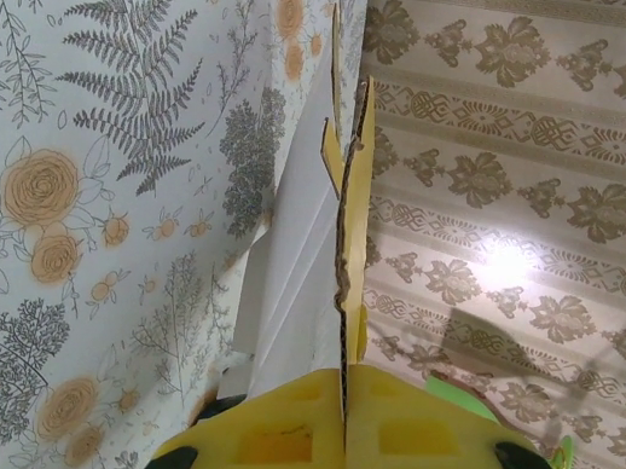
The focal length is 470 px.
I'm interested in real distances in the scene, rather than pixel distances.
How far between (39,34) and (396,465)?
238 mm

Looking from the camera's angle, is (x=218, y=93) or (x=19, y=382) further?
(x=218, y=93)

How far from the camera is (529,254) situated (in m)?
0.536

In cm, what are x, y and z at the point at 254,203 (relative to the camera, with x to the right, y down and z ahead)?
(-5.2, -2.8, 42.3)

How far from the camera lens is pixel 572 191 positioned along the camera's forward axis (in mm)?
486

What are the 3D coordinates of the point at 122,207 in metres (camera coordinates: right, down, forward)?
(-0.116, -0.017, 0.292)

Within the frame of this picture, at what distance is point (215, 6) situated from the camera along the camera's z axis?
30.4cm

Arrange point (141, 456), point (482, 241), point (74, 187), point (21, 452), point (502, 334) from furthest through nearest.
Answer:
point (502, 334)
point (482, 241)
point (141, 456)
point (21, 452)
point (74, 187)

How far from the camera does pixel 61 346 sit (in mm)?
285

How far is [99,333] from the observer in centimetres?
30.8

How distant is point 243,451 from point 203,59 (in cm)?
29.0

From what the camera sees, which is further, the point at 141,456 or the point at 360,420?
the point at 141,456

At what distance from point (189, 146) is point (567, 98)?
1.220ft

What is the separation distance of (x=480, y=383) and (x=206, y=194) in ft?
1.578

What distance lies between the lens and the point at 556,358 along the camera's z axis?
1.870 feet

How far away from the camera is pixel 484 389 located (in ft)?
2.105

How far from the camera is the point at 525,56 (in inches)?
18.00

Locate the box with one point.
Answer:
(353, 219)
